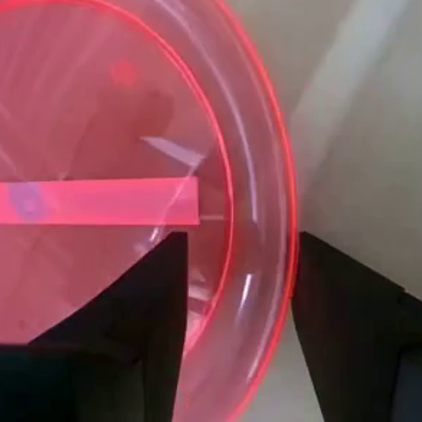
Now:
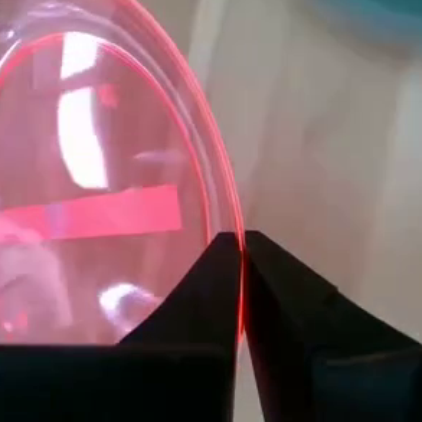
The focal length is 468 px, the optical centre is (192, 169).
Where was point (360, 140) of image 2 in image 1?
out of view
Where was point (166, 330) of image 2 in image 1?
on the gripper
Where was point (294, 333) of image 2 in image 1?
on the gripper
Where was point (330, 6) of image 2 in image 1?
out of view
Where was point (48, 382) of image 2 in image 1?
on the gripper
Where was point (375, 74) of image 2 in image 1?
out of view
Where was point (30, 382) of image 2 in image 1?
on the gripper
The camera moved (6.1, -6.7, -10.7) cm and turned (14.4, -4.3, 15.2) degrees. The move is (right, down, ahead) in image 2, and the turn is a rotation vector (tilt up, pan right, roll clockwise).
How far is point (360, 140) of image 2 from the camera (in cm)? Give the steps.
Match in image 1: out of view, so can't triangulate
Estimated depth ~ 17.7 cm
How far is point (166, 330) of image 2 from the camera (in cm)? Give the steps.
Match in image 1: it moves with the camera, so can't triangulate
Estimated depth ~ 6.2 cm
